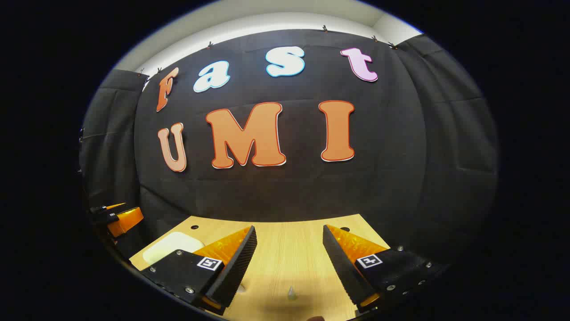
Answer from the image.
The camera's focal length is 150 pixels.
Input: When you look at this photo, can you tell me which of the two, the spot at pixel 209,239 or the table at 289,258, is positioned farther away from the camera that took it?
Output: The spot at pixel 209,239
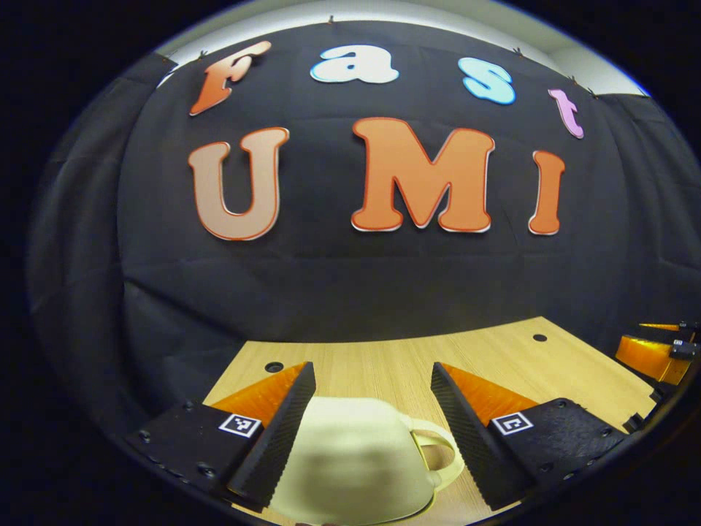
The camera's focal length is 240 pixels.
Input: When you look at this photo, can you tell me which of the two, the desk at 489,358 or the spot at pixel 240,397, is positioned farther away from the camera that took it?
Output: The desk at 489,358
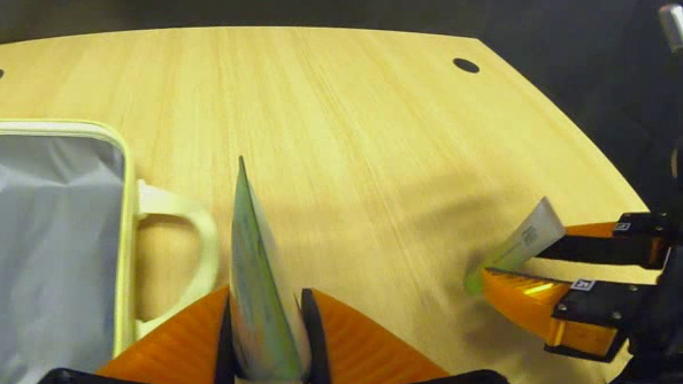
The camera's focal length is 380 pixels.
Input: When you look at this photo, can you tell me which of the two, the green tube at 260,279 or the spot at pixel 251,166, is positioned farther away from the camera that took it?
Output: The spot at pixel 251,166
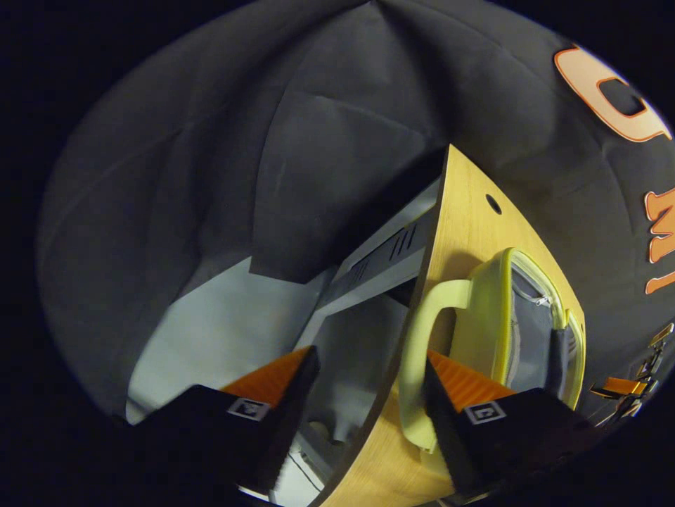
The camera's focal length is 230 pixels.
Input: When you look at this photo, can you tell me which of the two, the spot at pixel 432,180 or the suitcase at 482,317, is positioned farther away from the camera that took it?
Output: The spot at pixel 432,180
